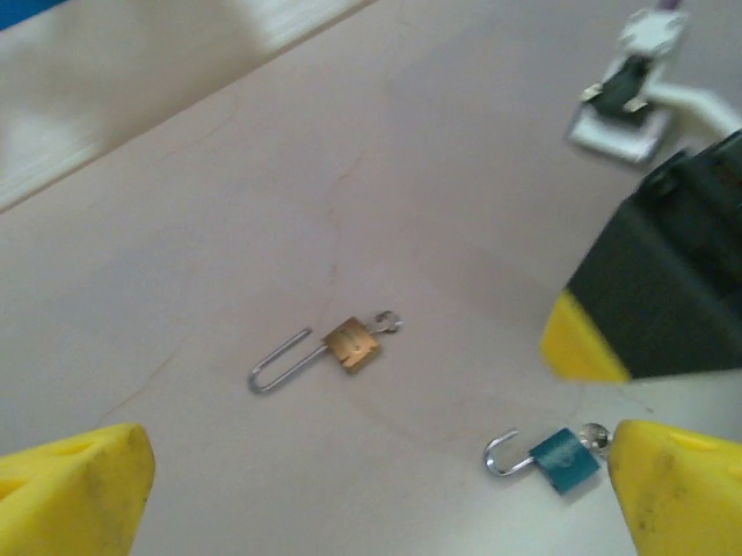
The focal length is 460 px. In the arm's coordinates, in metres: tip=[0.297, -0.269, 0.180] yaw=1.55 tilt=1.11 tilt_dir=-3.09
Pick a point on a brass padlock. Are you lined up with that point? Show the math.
Brass padlock: pixel (351, 344)
Spot straight below the gripper: (432, 551)
Gap right in the image: about -0.040 m
Gap up in the image: about 0.110 m
Image right, in the arm's axes = (cos(yaw), sin(yaw)) = (cos(1.55), sin(1.55)) = (0.021, 1.000)
Image up, in the arm's axes = (-sin(yaw), cos(yaw)) = (-1.000, 0.021)
Move = gap right * image right + gap up * image up = -0.040 * (0.021, 1.000) + 0.110 * (-1.000, 0.021) = (-0.111, -0.038) m
New position = tip + move = (0.297, -0.269) + (-0.111, -0.038) = (0.186, -0.307) m
Length of the move = sqrt((-0.111)^2 + (-0.038)^2) = 0.117 m
Lined up (within 0.02 m)? 0.117 >= 0.02, so no
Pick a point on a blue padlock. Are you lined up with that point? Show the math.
Blue padlock: pixel (564, 456)
Spot straight below the gripper: (432, 551)
Gap right in the image: about 0.069 m
Gap up in the image: about 0.038 m
Image right, in the arm's axes = (cos(yaw), sin(yaw)) = (cos(1.55), sin(1.55)) = (0.021, 1.000)
Image up, in the arm's axes = (-sin(yaw), cos(yaw)) = (-1.000, 0.021)
Move = gap right * image right + gap up * image up = 0.069 * (0.021, 1.000) + 0.038 * (-1.000, 0.021) = (-0.037, 0.070) m
New position = tip + move = (0.297, -0.269) + (-0.037, 0.070) = (0.260, -0.199) m
Length of the move = sqrt((-0.037)^2 + 0.070^2) = 0.079 m
Lined up (within 0.02 m)? 0.079 >= 0.02, so no
